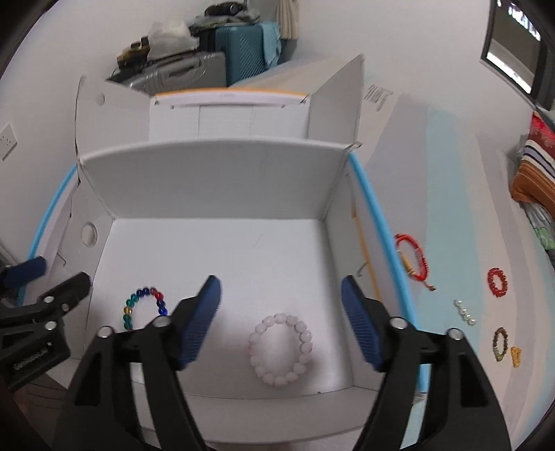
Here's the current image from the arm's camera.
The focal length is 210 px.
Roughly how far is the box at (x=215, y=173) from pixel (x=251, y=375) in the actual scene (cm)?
Approximately 21.4 cm
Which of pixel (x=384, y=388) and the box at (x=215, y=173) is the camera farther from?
The box at (x=215, y=173)
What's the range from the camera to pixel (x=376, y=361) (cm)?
Approximately 6.0 cm
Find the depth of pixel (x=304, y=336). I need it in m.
Approximately 0.198 m
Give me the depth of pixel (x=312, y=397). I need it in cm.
Approximately 16.4 cm
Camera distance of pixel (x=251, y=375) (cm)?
Approximately 17.2 cm
